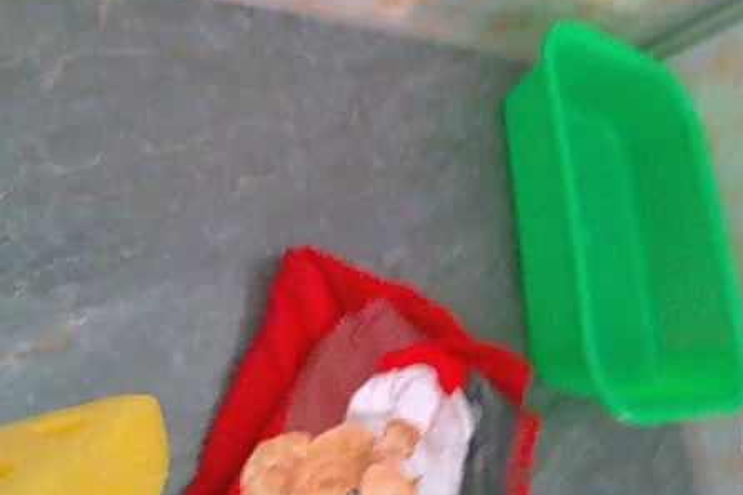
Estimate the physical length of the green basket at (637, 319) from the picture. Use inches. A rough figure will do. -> ~15 inches.
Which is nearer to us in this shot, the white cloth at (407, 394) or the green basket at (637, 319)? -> The white cloth.
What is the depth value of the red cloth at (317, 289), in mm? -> ~439 millimetres.
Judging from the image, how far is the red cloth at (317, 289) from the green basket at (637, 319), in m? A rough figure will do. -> ~0.42 metres.
